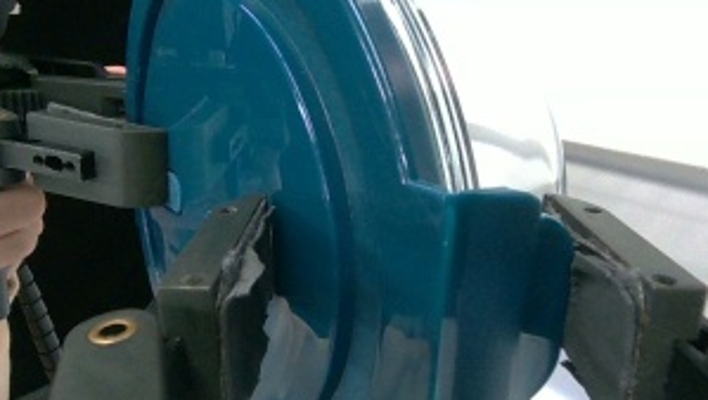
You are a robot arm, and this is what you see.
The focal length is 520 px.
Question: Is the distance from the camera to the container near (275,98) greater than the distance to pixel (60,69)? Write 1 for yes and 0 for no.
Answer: 0

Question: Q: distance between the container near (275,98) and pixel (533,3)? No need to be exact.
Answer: 51 cm

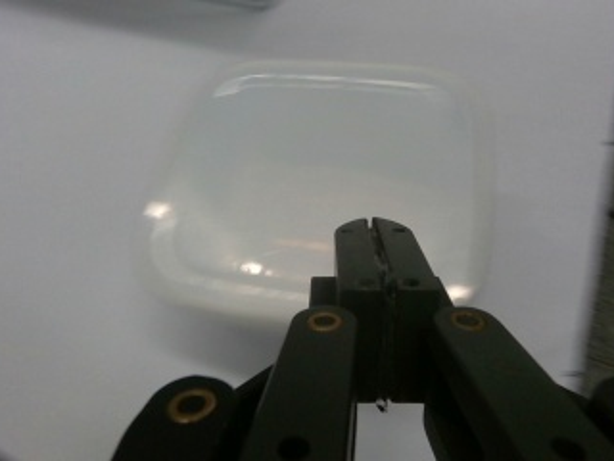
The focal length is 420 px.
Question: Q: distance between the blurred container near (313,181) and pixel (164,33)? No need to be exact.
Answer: 17 cm

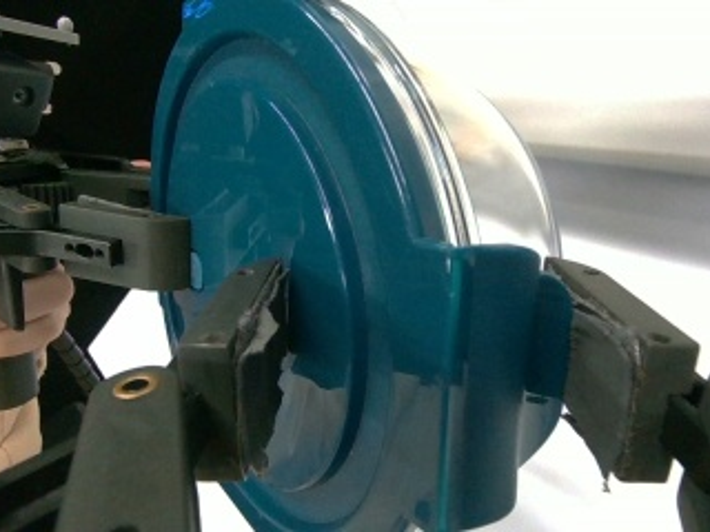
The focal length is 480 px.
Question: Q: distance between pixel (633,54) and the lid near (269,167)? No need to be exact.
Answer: 25 cm

